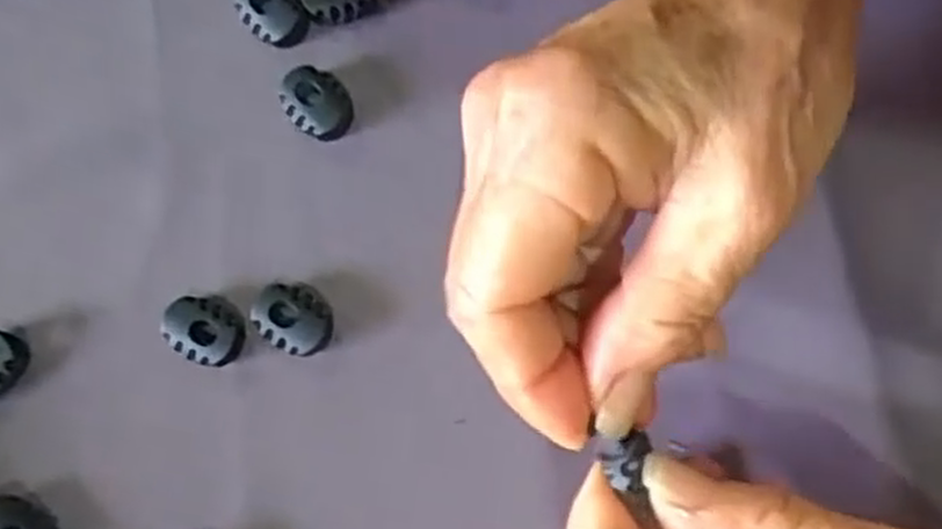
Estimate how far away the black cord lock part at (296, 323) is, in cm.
25.4
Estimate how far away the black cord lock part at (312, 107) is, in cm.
26.5
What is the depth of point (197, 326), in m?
0.249
